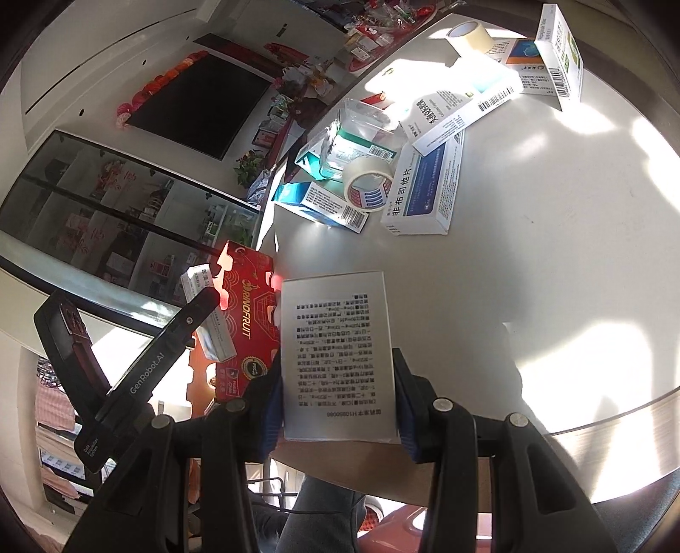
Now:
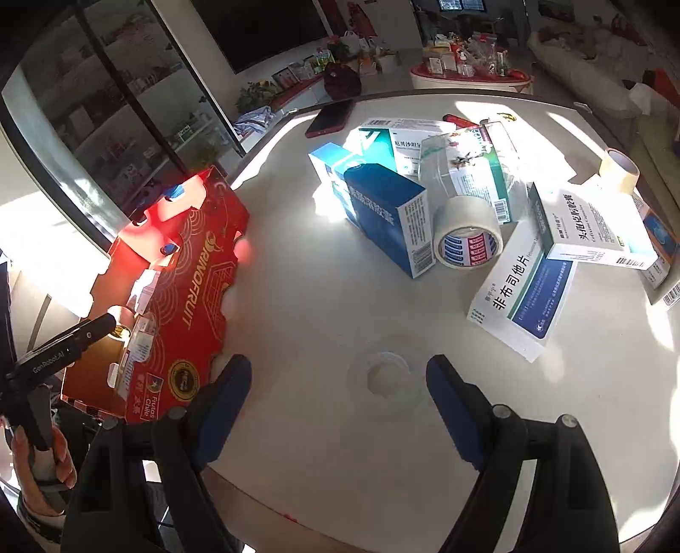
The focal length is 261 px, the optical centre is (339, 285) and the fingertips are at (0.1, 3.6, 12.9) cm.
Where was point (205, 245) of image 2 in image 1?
[243, 288]
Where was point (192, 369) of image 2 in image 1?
[258, 361]
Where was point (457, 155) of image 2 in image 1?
[329, 144]
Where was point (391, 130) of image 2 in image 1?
[311, 151]
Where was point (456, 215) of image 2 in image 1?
[346, 179]
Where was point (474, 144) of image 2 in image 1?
[334, 129]
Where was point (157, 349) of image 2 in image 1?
[229, 353]
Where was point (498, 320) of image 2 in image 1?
[403, 221]
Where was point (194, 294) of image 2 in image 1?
[247, 318]
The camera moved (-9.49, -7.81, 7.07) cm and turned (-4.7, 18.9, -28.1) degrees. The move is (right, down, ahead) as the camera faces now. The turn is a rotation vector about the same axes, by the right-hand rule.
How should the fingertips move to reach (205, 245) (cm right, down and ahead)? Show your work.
Same point in image 1: (243, 288)
Lens distortion: large, but it mostly cancels out here
Without the rotation = (243, 288) rotated by (4.7, -18.9, 28.1) degrees = (148, 186)
Disparity in y = 186 − 245 = -59 px
Pixels from centre = 186 − 285 = -99 px
Depth = (focal length × move down − pixels from centre × move ahead) ÷ disparity = (261 × (-7.81) − (-99) × 7.07) ÷ (-59) = (-2038.41 − (-699.93)) ÷ (-59) = -1338.48 ÷ (-59) = 22.7 cm
Right of the camera ≈ -13.0 cm
Down from the camera ≈ -3.9 cm
From the fingertips = (right, down, depth) − fingertips = (-13.0, -3.9, 22.7) − (0.1, 3.6, 12.9) = (-13.1, -7.5, 9.8) cm
Between the fingers? no
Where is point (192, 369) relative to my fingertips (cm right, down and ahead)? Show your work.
Same point in image 1: (258, 361)
Lens distortion: too large to triangulate
Depth ≈ 18.5 cm
Right of the camera ≈ -12.2 cm
Down from the camera ≈ 7.0 cm
From the fingertips = (right, down, depth) − fingertips = (-12.2, 7.0, 18.5) − (0.1, 3.6, 12.9) = (-12.3, 3.4, 5.6) cm
Between the fingers? no
